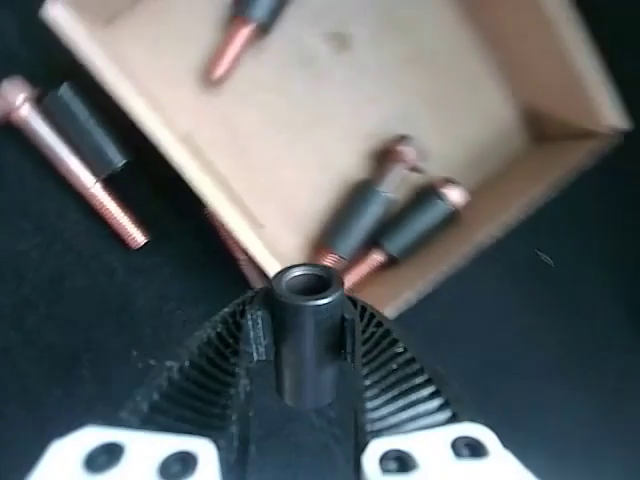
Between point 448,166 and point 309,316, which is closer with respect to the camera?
point 309,316

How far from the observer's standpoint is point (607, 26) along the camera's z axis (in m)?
0.242

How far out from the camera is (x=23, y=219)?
0.625 ft

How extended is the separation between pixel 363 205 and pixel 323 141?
35 mm

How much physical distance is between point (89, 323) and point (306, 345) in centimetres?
13.0

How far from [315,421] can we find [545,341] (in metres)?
0.143

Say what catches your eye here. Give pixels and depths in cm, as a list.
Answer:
- box (440, 110): 22.1 cm
- sleeve (308, 345): 12.0 cm

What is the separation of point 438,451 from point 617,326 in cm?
26.3

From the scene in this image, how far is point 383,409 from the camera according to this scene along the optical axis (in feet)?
0.291

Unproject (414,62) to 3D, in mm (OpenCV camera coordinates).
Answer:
(46, -80, 212)

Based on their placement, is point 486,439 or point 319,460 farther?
point 319,460

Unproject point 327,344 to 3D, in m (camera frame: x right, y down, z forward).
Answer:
(0.003, 0.030, 0.122)

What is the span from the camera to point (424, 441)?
0.258 ft

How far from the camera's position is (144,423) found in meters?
0.082

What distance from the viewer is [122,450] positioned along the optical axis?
0.075m

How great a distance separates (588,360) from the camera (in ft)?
0.915

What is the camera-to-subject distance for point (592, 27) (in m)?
0.239

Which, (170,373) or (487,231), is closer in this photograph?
(170,373)
